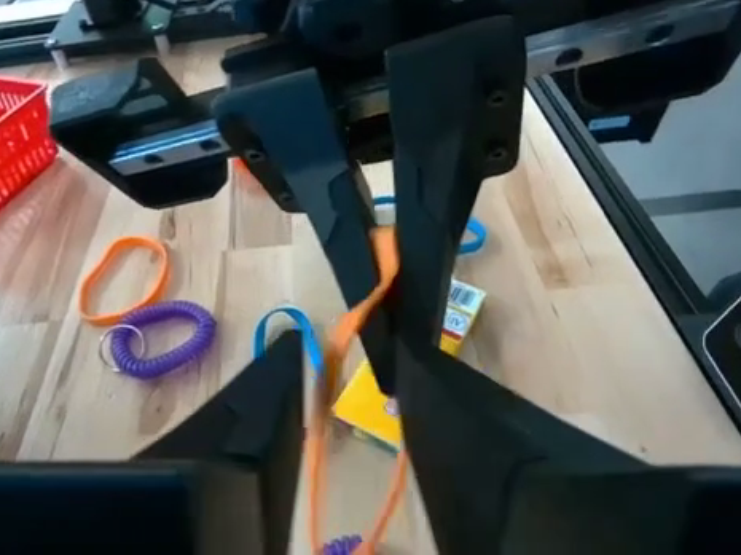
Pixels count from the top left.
Which horizontal side of the robot's hand does the yellow box near (x=364, y=409) occupy in the photo?
right
left or right: gripper position relative to the purple coil near (x=144, y=369) in the image?
right
